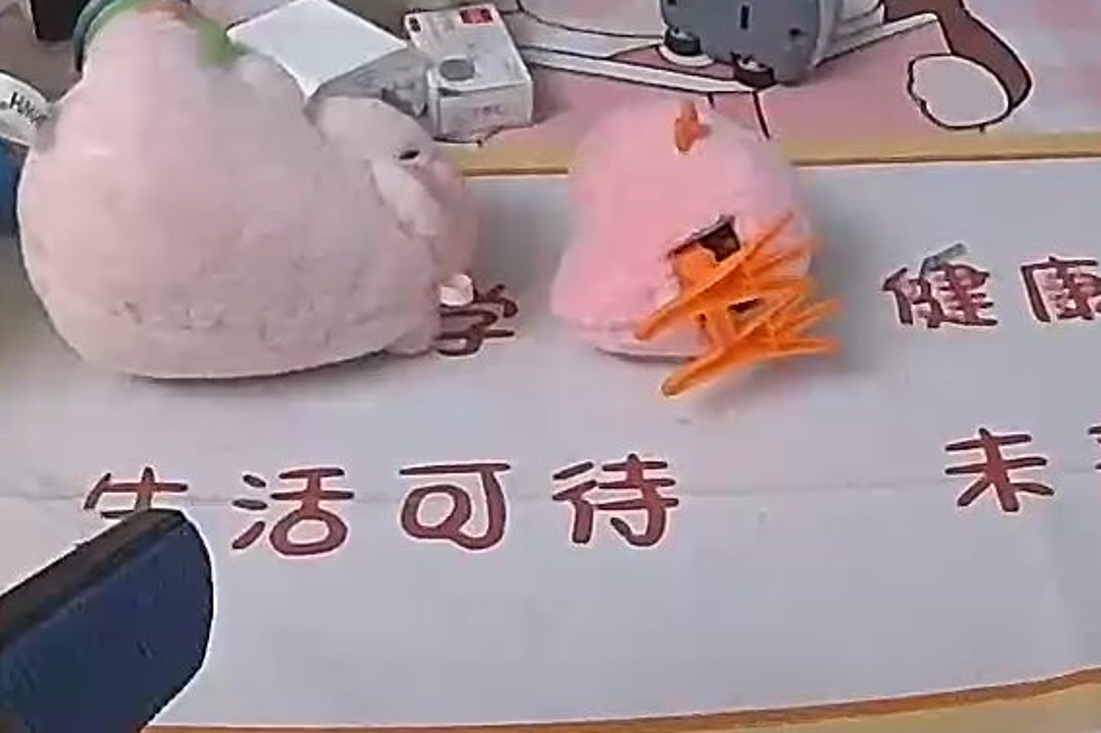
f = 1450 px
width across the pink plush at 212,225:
7.3cm
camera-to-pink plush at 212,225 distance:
31.5cm
